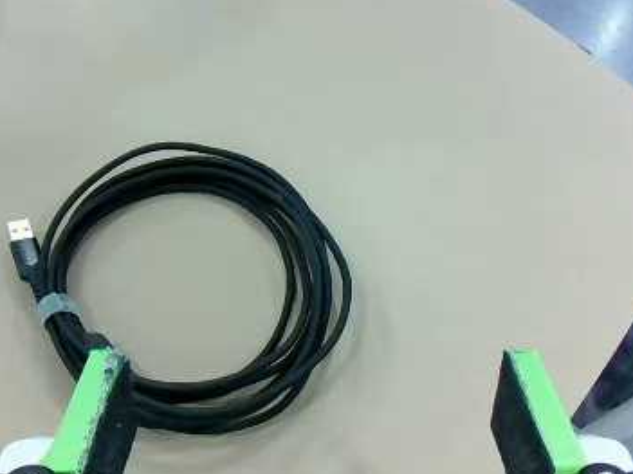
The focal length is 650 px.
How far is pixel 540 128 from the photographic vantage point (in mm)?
409

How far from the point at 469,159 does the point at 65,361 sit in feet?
0.841

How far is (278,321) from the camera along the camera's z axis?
315 millimetres

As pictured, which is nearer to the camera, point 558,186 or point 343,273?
point 343,273

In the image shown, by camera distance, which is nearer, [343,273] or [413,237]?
[343,273]

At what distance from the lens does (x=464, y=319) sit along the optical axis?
0.332 metres

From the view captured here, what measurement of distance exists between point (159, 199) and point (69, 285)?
0.069m

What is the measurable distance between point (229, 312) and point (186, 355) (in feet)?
0.102

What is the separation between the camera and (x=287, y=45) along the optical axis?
0.419 meters

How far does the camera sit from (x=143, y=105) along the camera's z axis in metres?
0.378

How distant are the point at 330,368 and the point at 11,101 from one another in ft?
0.824

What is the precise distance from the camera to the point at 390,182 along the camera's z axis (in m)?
0.371

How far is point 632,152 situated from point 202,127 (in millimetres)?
288

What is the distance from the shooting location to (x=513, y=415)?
122 mm

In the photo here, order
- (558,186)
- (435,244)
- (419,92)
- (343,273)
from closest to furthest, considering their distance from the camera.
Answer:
1. (343,273)
2. (435,244)
3. (558,186)
4. (419,92)

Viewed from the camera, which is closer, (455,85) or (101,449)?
(101,449)

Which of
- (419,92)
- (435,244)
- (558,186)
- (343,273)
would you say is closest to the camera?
(343,273)

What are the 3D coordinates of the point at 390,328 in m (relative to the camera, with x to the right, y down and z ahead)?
(0.037, 0.046, 0.325)

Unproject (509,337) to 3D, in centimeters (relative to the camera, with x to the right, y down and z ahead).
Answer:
(10.1, 5.3, 33.0)

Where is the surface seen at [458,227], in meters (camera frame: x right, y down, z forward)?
(0.080, -0.005, 0.361)

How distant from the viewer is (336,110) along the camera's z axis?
395 mm

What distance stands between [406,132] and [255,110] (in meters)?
0.093

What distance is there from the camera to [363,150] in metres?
0.381
